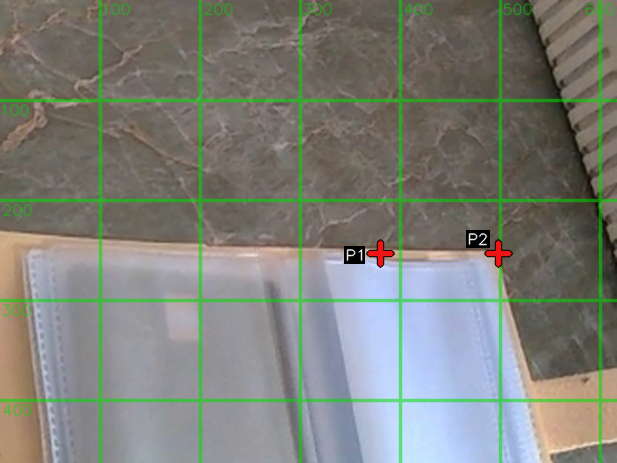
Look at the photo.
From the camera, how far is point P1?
Its depth is about 21.3 centimeters.
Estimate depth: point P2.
Depth: 25.1 centimeters.
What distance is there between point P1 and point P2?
Estimated: 5.7 centimeters.
